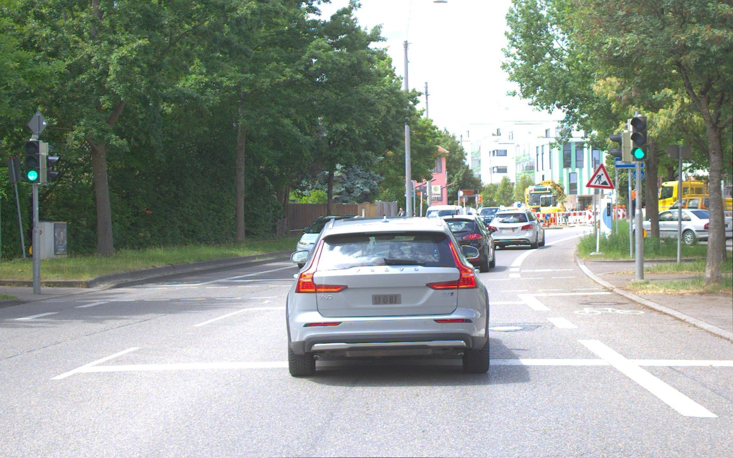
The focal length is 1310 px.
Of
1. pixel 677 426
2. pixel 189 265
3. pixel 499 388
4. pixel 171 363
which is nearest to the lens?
pixel 677 426

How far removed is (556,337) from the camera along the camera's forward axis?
51.2 feet

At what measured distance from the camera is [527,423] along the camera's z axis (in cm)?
939

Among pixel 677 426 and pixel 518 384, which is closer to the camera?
pixel 677 426

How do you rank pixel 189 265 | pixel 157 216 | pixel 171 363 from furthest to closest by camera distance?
pixel 157 216 > pixel 189 265 > pixel 171 363

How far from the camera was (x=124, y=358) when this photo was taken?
571 inches

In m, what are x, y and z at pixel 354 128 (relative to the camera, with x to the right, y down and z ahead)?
(-0.42, -4.04, 55.73)

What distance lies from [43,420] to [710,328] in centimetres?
944

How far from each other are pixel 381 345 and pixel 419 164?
2585 inches

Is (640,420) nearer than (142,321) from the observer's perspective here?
Yes

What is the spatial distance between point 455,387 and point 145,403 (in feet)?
8.79

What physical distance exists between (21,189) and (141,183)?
6672 mm

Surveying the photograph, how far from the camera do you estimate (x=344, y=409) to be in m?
10.2

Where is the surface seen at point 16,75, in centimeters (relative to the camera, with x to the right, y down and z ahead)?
(-587, -250, 2213)

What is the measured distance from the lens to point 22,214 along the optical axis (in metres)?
41.4

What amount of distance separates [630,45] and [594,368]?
31.2 feet

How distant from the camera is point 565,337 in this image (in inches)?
613

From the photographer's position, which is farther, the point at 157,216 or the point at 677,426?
the point at 157,216

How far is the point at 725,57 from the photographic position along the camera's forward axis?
2075 cm

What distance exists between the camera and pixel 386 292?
11.1 m

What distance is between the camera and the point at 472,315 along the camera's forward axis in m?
11.2

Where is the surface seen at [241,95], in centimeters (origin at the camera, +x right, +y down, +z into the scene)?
(-409, -427, 4372)

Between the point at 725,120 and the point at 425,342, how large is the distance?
13614 millimetres
